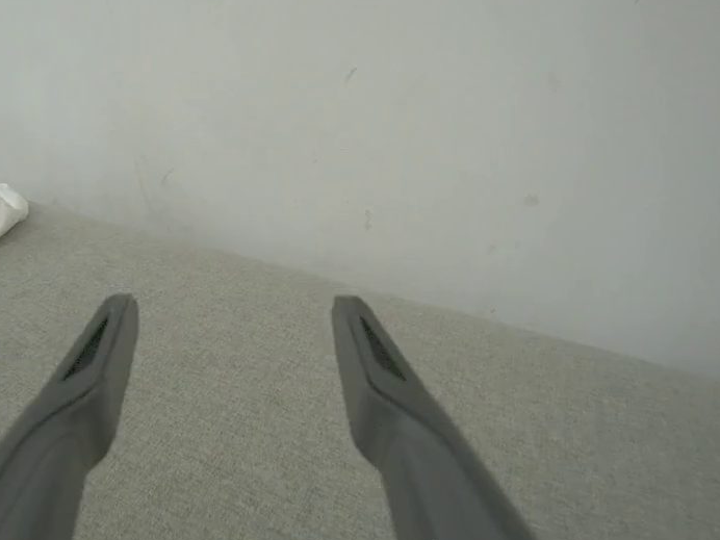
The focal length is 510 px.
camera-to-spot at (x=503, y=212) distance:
17.8 in.
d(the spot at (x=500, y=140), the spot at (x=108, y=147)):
16.0 in.
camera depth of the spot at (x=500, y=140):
16.5 in.
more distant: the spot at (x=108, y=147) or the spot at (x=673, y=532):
The spot at (x=108, y=147).
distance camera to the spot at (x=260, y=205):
20.3 in.
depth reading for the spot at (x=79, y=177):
22.6 in.
